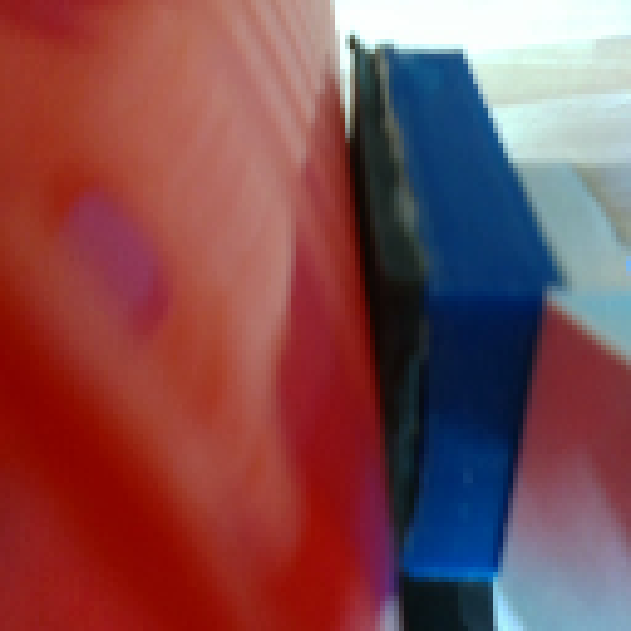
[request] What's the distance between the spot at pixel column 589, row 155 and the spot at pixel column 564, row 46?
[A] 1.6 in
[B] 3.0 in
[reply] B
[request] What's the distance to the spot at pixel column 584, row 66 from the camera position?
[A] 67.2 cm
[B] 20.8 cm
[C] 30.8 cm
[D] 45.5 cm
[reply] D
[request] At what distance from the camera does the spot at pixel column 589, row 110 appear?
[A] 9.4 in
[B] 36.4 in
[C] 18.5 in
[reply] C
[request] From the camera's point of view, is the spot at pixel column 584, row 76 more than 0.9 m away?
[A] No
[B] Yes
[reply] A
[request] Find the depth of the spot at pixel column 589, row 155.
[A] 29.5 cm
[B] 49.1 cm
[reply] B
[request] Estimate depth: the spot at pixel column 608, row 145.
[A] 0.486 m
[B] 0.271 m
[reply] A
